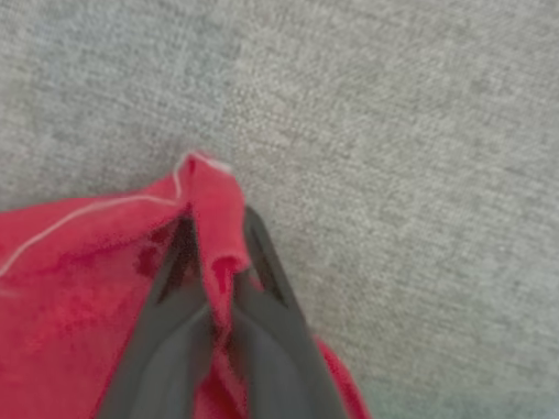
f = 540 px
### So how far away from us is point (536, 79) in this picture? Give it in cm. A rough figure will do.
~9 cm

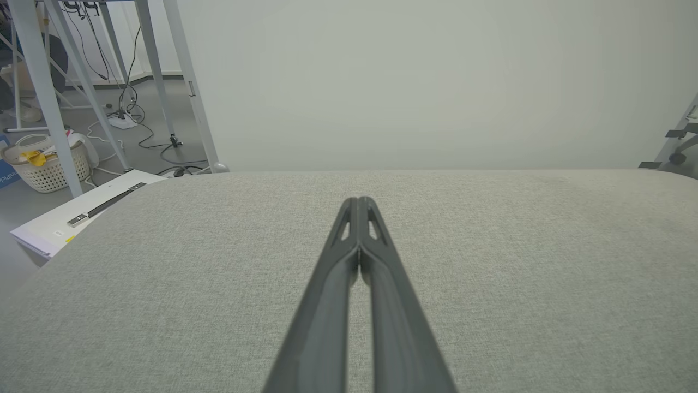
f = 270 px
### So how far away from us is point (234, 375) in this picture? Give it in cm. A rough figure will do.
~18 cm

